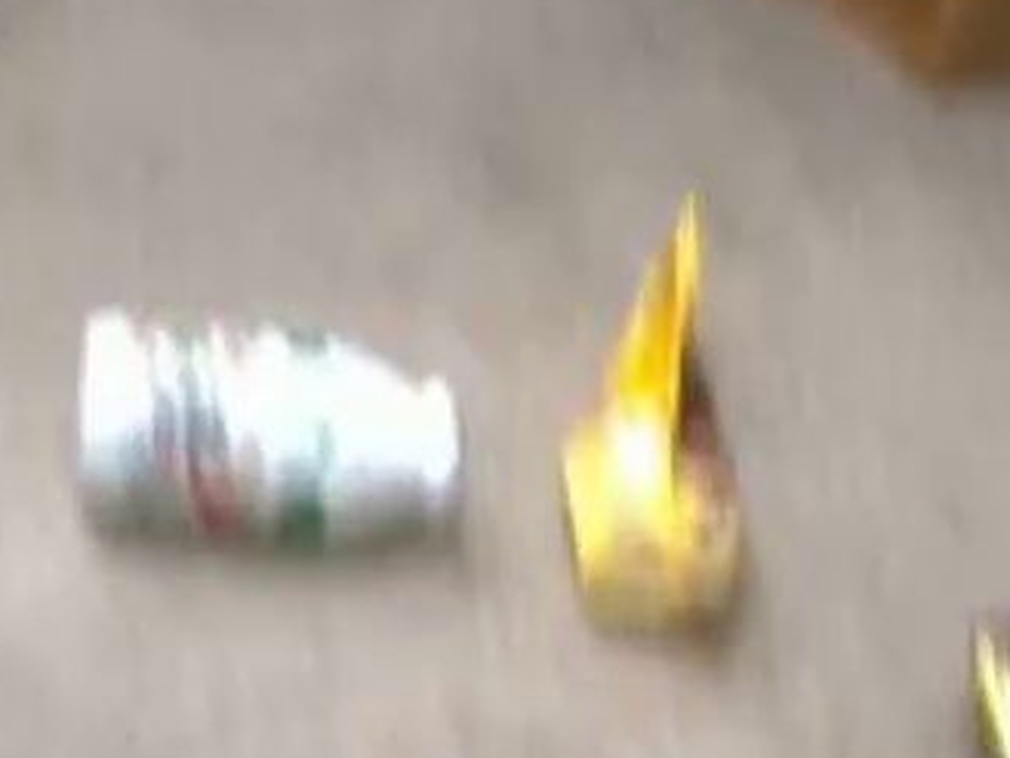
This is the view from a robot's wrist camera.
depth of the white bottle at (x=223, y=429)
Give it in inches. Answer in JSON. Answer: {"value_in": 20.0}
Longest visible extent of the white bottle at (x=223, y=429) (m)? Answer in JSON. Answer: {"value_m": 0.133}
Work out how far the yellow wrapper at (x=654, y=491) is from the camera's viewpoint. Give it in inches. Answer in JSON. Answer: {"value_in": 22.4}
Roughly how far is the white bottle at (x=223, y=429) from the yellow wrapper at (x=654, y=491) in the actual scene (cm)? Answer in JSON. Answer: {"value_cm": 16.7}
